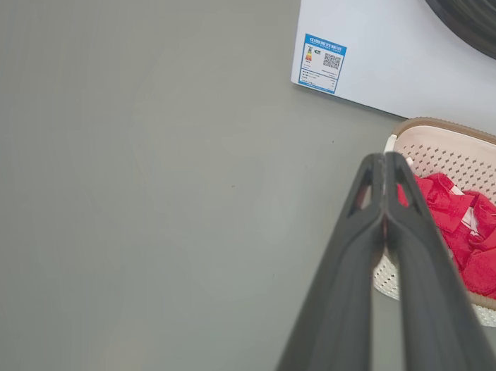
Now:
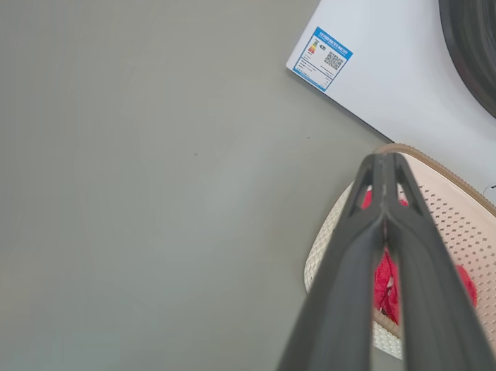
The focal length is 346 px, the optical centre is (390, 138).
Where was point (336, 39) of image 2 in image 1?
[326, 40]
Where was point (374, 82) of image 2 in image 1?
[377, 68]
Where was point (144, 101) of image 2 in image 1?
[174, 153]
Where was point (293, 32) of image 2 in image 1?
[287, 47]
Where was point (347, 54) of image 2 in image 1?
[342, 50]
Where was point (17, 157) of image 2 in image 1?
[79, 233]
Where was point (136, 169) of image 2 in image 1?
[184, 214]
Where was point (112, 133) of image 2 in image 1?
[154, 189]
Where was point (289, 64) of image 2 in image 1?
[293, 78]
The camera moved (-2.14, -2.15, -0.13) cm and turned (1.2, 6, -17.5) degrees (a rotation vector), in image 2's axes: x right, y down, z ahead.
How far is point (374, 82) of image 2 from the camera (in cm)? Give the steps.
Same point in image 1: (377, 68)
Lens distortion: small
Without the rotation = (377, 68) rotated by (-1.2, -6, 17.5) degrees = (362, 69)
Disparity in y = 69 − 82 = -13 px
Pixels from centre = 69 − 138 = -69 px
Depth = (focal length × move down − pixels from centre × move ahead) / disparity = (346 × (-2.15) − (-69) × (-0.13)) / (-13) = (-743.9 − 8.97) / (-13) = -752.87 / (-13) = 57.9 cm
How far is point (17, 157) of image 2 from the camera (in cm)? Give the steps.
Same point in image 1: (79, 233)
Lens distortion: too large to triangulate
Estimated depth ≈ 34.9 cm
